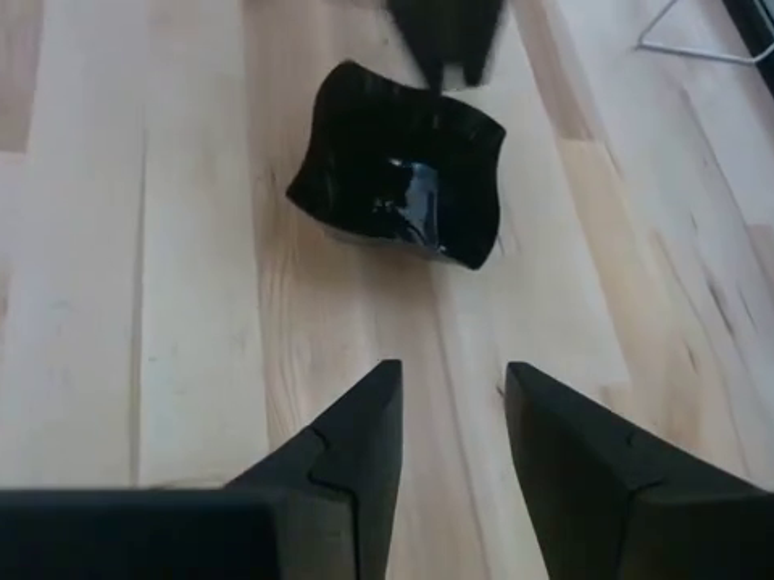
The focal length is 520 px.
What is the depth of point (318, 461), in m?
0.06
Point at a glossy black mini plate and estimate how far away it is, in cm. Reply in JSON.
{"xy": [395, 182], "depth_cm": 21.4}
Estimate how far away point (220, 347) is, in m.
0.20
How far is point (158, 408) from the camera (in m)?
0.19
